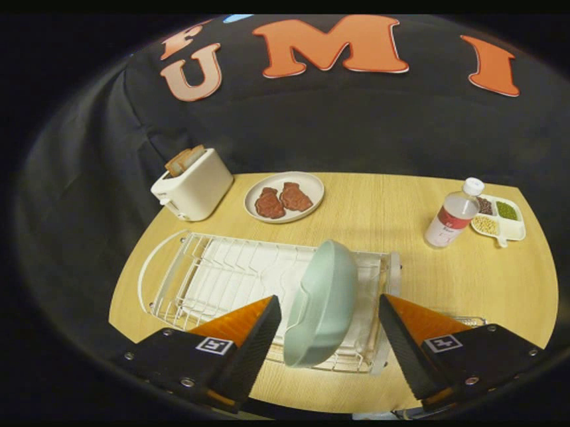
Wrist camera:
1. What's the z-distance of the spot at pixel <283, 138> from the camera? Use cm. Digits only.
58.1
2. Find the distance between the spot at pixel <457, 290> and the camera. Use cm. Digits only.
27.4
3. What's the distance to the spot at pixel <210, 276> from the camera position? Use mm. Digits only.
424
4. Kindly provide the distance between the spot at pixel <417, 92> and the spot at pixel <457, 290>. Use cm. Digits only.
48.7
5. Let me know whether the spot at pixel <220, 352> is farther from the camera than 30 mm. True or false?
true
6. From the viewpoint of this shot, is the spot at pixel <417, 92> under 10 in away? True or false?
false
